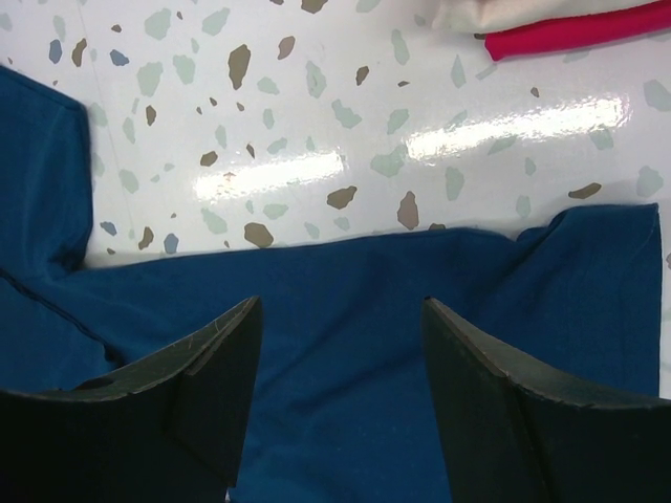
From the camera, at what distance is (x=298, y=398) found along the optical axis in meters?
0.271

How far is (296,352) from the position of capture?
0.264m

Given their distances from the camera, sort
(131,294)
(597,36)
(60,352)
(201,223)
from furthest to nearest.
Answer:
(60,352) > (131,294) > (201,223) > (597,36)

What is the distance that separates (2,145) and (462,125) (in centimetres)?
34.2

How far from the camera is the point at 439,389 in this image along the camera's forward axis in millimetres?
120

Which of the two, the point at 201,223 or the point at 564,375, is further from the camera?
the point at 201,223

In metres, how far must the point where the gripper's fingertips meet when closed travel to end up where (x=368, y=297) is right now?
0.094

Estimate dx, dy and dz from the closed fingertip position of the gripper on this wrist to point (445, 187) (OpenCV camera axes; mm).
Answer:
(55, -56, 70)

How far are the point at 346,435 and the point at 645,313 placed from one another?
0.182 meters

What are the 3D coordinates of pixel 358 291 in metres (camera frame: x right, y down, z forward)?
(0.008, 0.020, 0.243)

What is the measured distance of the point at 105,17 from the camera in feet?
0.874

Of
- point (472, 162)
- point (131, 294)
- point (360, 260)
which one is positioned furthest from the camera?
point (131, 294)

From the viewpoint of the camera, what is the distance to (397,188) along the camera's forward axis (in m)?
0.228

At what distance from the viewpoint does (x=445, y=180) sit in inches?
8.63

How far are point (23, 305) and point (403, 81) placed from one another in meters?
0.354

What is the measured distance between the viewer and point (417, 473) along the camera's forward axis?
0.846 feet

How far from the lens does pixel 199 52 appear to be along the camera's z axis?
0.250m

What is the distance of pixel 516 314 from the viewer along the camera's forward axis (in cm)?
22.0

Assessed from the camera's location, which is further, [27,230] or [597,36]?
[27,230]

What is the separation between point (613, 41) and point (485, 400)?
0.185m

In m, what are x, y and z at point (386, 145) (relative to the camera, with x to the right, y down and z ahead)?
(0.023, -0.062, 0.225)

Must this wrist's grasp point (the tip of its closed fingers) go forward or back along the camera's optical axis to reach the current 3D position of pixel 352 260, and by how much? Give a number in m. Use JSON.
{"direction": "forward", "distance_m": 0.092}

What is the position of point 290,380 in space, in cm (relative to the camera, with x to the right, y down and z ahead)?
(-3.5, 8.1, 27.0)

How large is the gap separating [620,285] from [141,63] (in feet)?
1.014

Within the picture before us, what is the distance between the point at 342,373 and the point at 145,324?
0.153m

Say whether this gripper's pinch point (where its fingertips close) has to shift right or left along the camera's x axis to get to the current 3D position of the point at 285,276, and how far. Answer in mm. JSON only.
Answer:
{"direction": "left", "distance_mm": 35}
